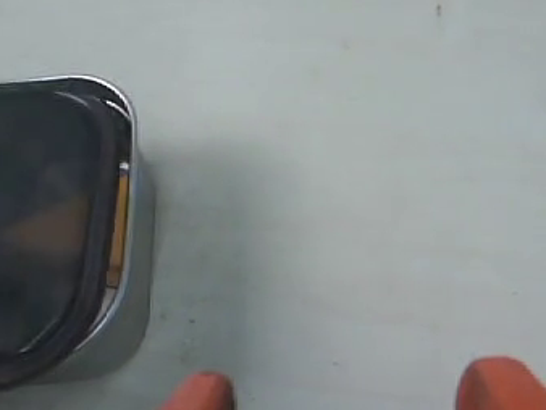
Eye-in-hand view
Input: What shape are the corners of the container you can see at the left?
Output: Rounded
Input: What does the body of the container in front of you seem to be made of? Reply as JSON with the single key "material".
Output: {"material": "metal"}
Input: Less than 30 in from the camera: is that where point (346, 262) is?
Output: Yes
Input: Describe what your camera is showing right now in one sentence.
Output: A metal container with a dark lid sitting askew is partly in view at the left on a pale, slightly marked surface, with two reddish-orange gripper fingertips at the bottom edge.
